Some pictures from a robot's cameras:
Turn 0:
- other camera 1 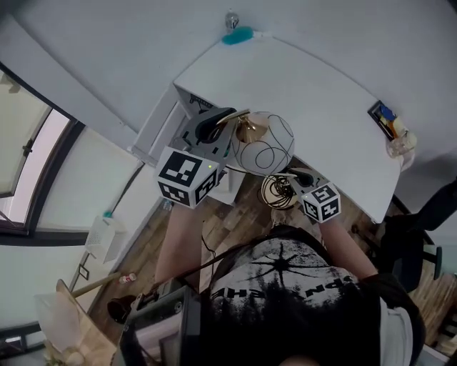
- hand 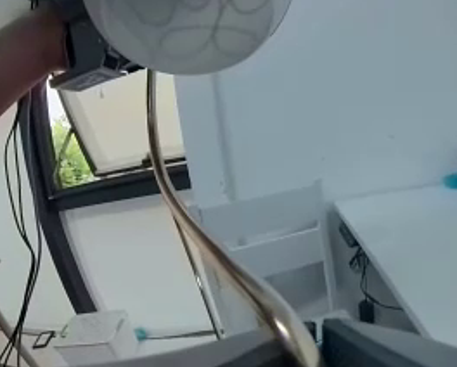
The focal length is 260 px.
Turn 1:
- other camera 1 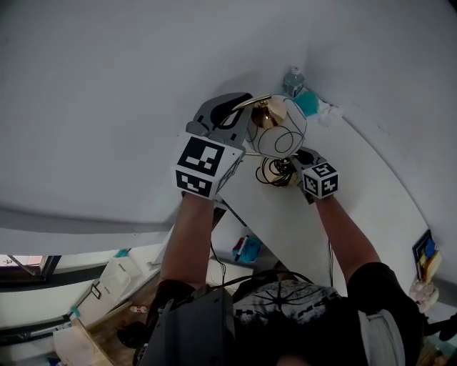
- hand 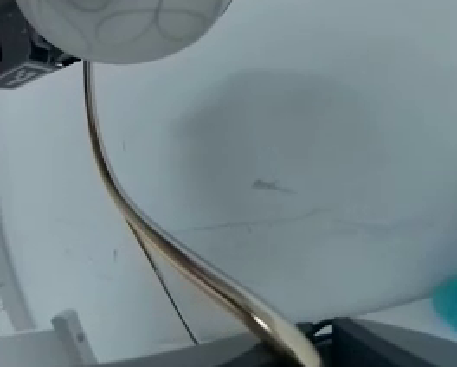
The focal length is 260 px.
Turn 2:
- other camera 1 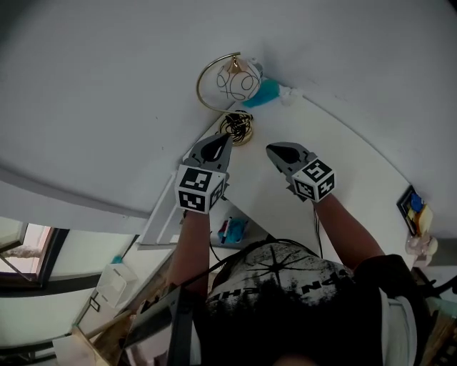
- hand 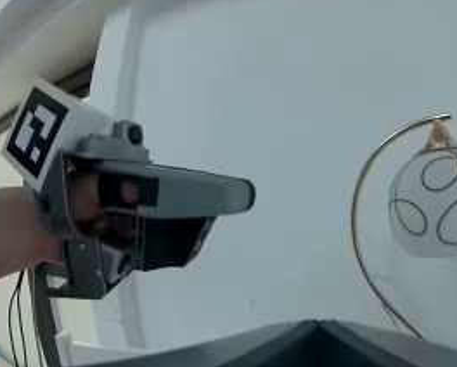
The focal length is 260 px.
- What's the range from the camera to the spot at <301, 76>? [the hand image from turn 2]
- around 18 in
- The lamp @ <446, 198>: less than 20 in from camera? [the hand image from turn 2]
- yes
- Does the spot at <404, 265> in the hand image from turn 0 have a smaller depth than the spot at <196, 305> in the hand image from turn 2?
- yes
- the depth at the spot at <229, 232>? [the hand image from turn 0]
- around 28 in
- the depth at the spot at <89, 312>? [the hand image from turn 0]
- around 53 in
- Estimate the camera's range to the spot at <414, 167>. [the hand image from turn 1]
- around 10 in
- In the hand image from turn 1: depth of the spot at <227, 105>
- around 12 in
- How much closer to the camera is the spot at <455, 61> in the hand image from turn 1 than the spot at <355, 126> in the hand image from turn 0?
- 20 in
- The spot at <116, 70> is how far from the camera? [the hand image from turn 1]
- around 14 in
